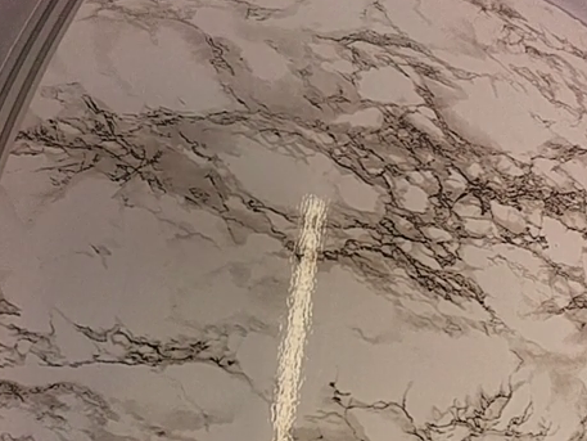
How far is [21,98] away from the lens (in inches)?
10.76

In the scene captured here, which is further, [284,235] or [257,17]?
[257,17]

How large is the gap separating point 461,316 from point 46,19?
0.404 m

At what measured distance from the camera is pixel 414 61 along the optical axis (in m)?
0.355

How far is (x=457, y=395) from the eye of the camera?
0.275 m

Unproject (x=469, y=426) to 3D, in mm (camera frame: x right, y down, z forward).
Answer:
(126, 147, 269)

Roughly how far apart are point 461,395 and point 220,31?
0.330 m

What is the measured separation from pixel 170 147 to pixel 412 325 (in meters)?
0.205

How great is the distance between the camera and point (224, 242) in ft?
0.897

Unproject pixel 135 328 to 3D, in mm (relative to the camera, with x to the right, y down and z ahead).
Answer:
(-96, 64, 246)

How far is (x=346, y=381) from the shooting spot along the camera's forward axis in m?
0.263

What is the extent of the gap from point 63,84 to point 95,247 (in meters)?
0.130

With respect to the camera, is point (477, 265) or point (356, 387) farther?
point (477, 265)

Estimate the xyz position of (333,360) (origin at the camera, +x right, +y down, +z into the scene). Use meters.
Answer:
(0.025, 0.089, 0.265)

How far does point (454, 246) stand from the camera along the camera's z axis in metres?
0.308

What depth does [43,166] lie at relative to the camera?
262 millimetres

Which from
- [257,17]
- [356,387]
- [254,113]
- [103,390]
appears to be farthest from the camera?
[257,17]

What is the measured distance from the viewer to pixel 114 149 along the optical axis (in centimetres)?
27.6

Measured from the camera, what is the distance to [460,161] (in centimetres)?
33.3

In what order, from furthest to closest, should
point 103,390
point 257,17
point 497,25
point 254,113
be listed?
1. point 497,25
2. point 257,17
3. point 254,113
4. point 103,390

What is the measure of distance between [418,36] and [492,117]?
10.1cm

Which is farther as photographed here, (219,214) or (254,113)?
(254,113)

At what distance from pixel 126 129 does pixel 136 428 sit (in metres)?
0.195
